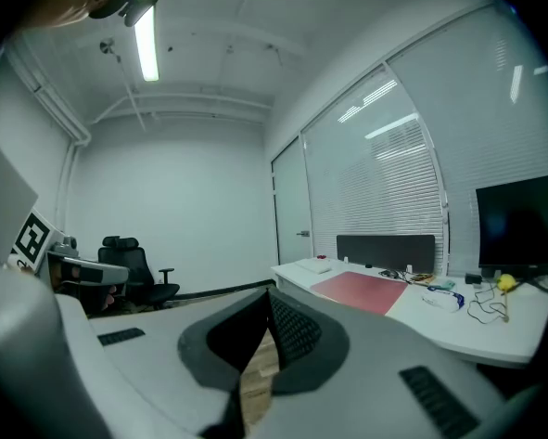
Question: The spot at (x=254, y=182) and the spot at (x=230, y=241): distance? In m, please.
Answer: Approximately 1.11 m.

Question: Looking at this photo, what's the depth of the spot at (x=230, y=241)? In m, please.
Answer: Approximately 2.20 m.

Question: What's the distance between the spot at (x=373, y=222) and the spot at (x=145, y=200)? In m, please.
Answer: Approximately 2.84 m.

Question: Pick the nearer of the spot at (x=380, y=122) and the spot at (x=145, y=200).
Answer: The spot at (x=380, y=122).

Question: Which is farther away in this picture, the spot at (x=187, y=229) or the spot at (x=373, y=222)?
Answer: The spot at (x=187, y=229).

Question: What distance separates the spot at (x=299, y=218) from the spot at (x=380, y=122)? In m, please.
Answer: Approximately 1.34 m.

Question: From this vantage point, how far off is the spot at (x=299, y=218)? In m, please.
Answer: Approximately 1.81 m.

